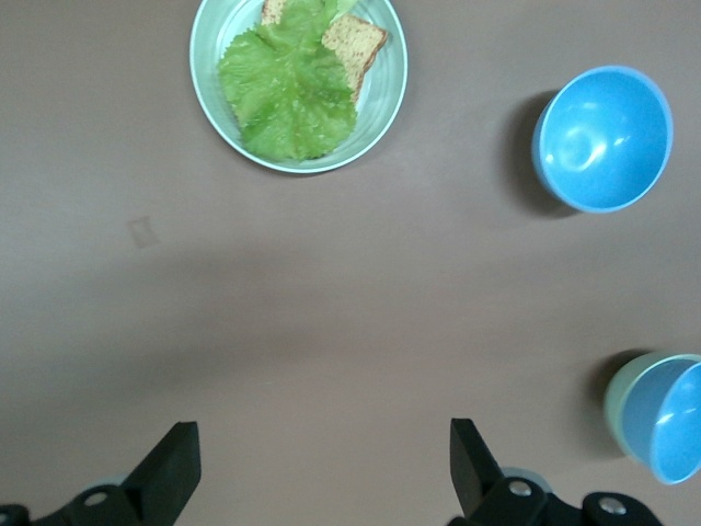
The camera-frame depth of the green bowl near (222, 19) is 387 mm.
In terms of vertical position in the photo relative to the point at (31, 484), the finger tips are further up.
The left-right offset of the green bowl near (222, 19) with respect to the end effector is 111 mm left.
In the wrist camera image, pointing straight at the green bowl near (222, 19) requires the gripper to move up.
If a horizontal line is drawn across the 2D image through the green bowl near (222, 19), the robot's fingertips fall below it.
